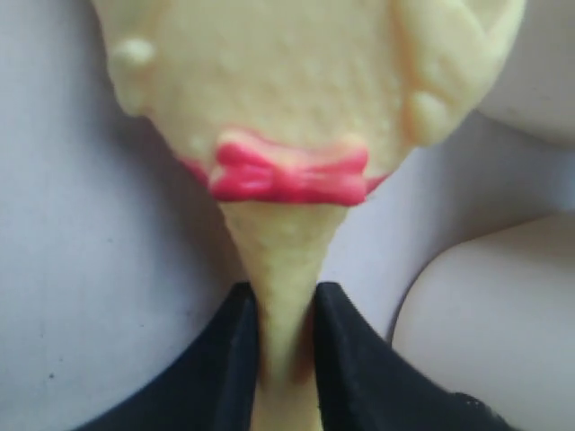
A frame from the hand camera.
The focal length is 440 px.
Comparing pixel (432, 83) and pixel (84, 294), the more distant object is pixel (84, 294).
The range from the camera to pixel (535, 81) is 16 cm.
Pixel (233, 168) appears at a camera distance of 8 cm.
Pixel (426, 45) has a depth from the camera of 7 cm.
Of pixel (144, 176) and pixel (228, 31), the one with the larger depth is pixel (144, 176).
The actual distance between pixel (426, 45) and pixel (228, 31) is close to 3 cm.
